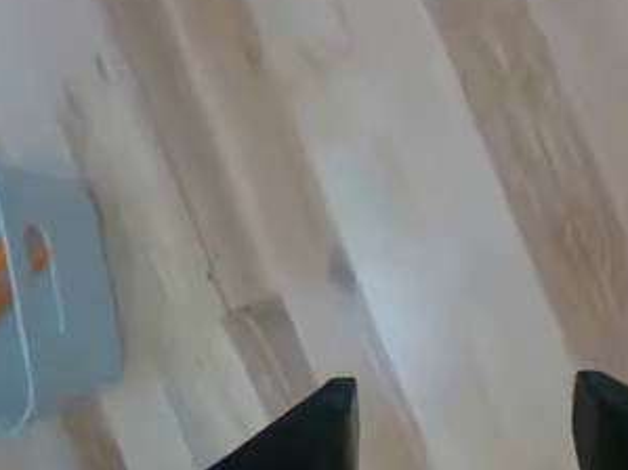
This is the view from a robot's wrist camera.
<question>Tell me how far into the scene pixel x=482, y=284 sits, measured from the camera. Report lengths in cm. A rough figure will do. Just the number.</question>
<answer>34</answer>
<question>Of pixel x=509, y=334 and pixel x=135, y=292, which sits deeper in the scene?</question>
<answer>pixel x=135, y=292</answer>
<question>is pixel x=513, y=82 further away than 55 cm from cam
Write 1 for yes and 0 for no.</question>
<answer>0</answer>
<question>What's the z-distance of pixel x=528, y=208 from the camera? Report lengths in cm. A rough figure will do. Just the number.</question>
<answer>33</answer>
